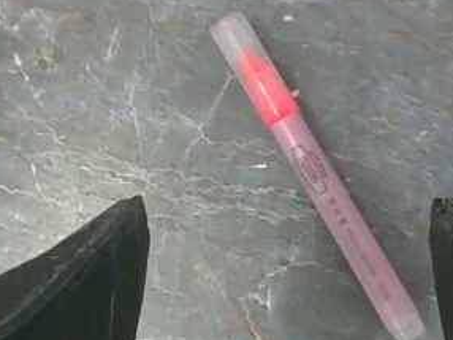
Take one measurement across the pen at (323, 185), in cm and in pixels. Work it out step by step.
Physical span: about 12.2 cm
Opposite edges: (224, 17), (413, 339)
Span in pixels = sqrt((413 - 224)^2 + (339 - 17)^2) = 373 px
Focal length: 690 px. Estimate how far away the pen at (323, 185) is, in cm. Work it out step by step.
Depth = focal length * physical span / span in pixels = 690 * 12.2 / 373 = 22.6 cm
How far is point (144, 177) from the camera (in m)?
0.231
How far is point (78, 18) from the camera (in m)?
0.238
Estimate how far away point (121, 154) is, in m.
0.232
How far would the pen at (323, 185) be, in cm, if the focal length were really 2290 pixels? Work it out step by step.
Depth = focal length * physical span / span in pixels = 2290 * 12.2 / 373 = 74.9 cm
